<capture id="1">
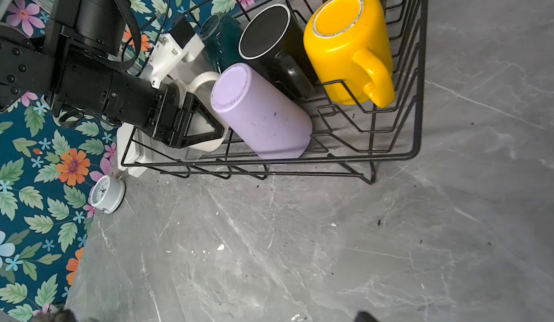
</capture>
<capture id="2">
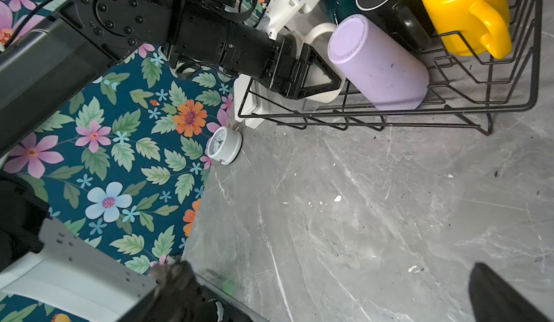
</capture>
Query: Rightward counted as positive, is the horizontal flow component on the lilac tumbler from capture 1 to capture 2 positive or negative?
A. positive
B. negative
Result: A.
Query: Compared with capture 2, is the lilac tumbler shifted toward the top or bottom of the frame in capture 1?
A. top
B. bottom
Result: B.
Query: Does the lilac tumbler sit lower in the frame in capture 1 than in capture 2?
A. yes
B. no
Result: A.
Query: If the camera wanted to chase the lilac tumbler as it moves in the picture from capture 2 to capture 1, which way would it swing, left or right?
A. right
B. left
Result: B.
